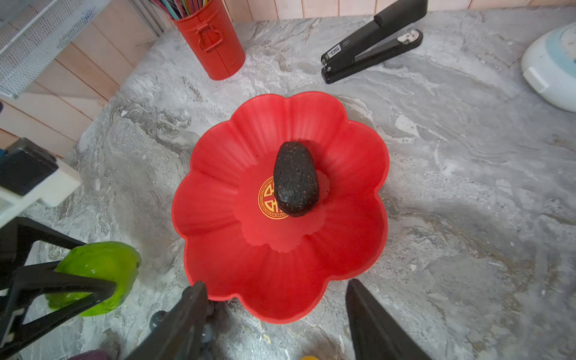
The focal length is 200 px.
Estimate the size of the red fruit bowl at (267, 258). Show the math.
Actual span ≈ 24.4 cm
Opposite edges: (186, 274), (377, 133)
Apparent span = √((377 - 186)² + (274 - 133)²) = 237 px
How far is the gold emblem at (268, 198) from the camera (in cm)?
27.6
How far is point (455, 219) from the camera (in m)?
0.207
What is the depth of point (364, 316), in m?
0.076
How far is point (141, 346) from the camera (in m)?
0.061
